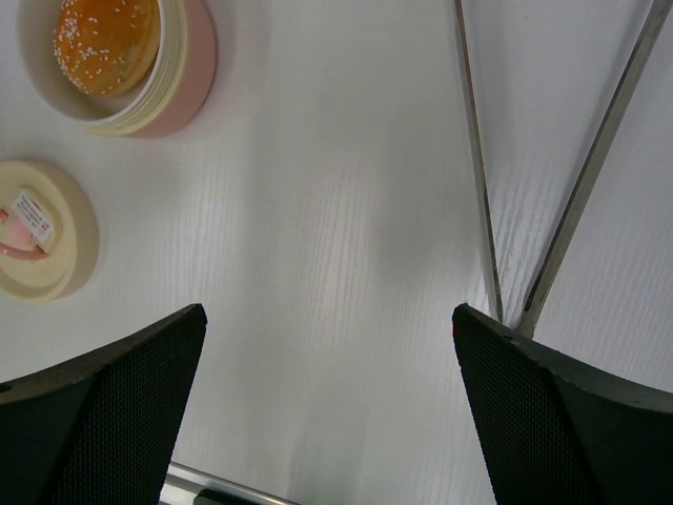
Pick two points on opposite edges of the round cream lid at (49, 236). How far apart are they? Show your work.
True size ≈ 10.8 cm
Edge pixels: (49, 165), (49, 300)
Apparent size = 300 - 165 = 135 px
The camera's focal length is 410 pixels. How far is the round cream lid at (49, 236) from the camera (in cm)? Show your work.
Distance = focal length · true size / apparent size = 410 · 10.8 / 135 = 32.8 cm
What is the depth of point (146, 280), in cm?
32.4
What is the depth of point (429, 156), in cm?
25.4
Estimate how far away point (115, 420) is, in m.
0.089
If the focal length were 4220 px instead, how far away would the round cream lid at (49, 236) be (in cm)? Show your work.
Distance = focal length · true size / apparent size = 4220 · 10.8 / 135 = 337.6 cm
